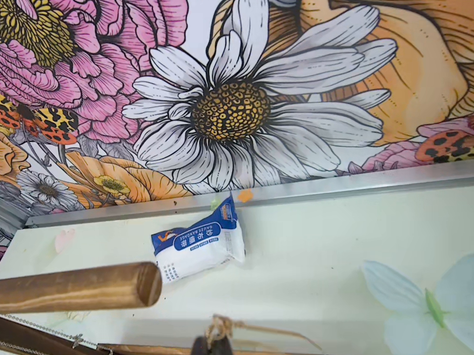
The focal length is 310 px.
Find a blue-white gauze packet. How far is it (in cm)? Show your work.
Position in the image: (191, 249)
Endpoints: (154, 252), (240, 228)
Apparent span = sqrt((240 - 154)^2 + (252 - 228)^2) = 89 px
True span: about 12.1 cm
Distance = focal length * true span / apparent span = 310 * 12.1 / 89 = 42.1 cm
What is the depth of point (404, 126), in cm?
32.9
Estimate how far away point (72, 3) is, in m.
0.292
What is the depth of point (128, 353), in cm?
37.1
